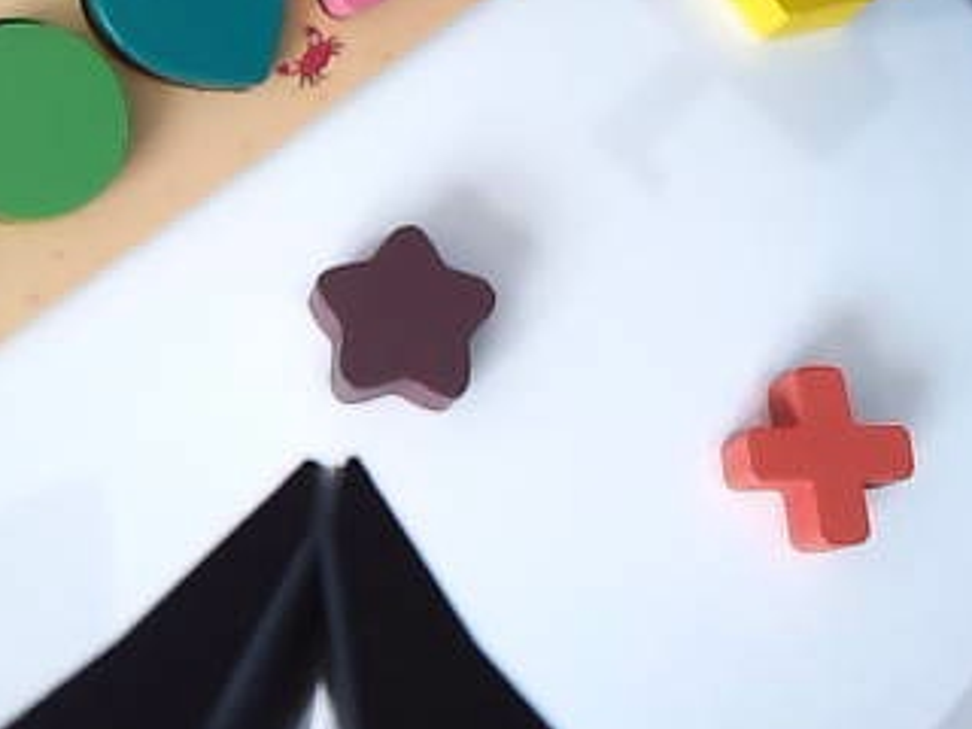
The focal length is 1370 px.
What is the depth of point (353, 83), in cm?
27.5
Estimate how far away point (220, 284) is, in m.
0.260
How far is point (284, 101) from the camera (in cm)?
26.8
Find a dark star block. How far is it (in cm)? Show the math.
Pixel: (402, 317)
Endpoints: (310, 309), (488, 322)
Size in the image = sqrt((488 - 310)^2 + (322 - 309)^2) = 178 px
Real size ≈ 3.4 cm
Distance from the camera = focal length * real size / size in the image = 1370 * 3.4 / 178 = 26.2 cm
